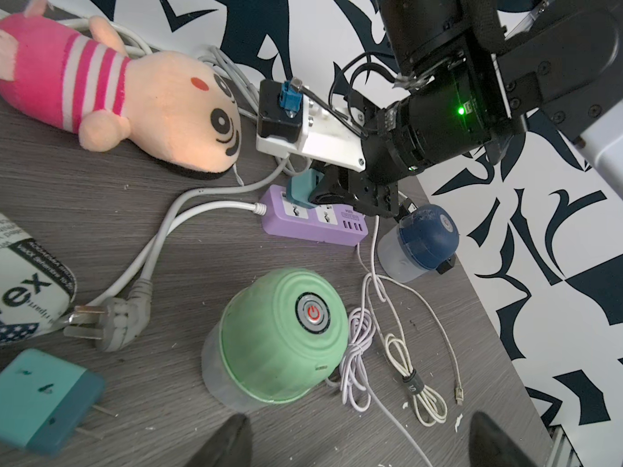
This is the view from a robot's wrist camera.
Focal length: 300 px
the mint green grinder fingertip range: 10.2 cm.
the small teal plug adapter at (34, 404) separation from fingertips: 18.9 cm.
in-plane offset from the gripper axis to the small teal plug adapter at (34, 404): 17.4 cm left; 5.2 cm down.
